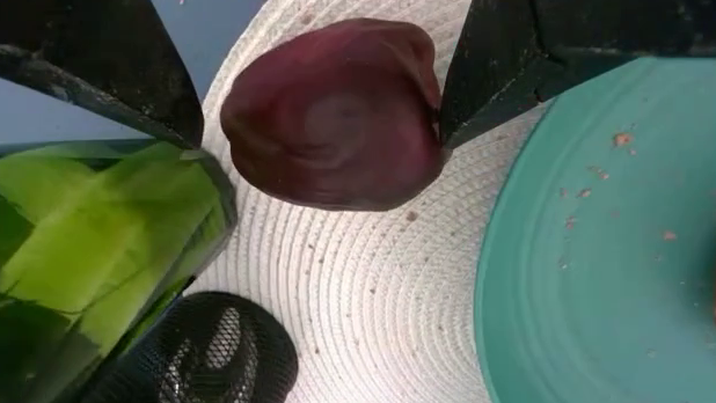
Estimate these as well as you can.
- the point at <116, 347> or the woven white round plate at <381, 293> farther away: woven white round plate at <381, 293>
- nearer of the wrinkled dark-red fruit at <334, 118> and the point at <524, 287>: wrinkled dark-red fruit at <334, 118>
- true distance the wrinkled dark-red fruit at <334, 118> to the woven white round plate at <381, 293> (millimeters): 109
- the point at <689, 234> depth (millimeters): 142
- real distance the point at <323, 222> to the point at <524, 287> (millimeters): 91
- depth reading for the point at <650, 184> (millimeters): 138
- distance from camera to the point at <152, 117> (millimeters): 82
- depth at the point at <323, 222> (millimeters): 175
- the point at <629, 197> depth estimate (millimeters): 140
